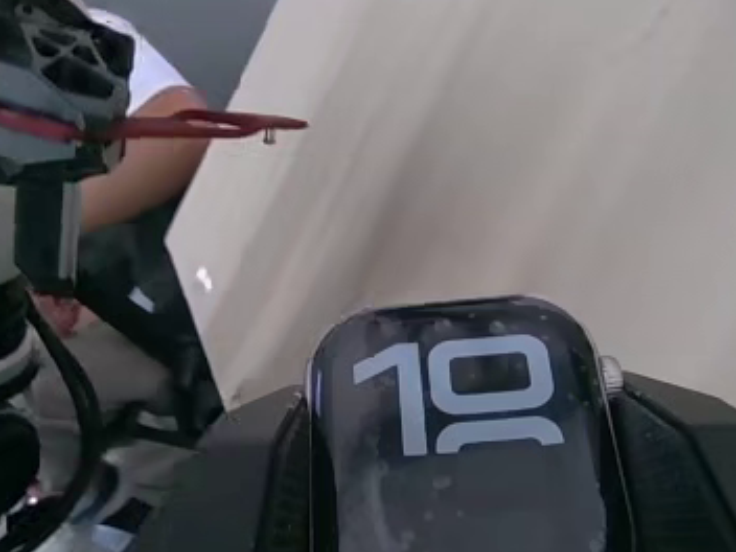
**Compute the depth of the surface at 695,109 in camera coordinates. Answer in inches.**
8.8 in

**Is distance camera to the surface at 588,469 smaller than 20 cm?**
Yes

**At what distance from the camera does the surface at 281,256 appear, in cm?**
46.3 cm

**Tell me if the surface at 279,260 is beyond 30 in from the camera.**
No

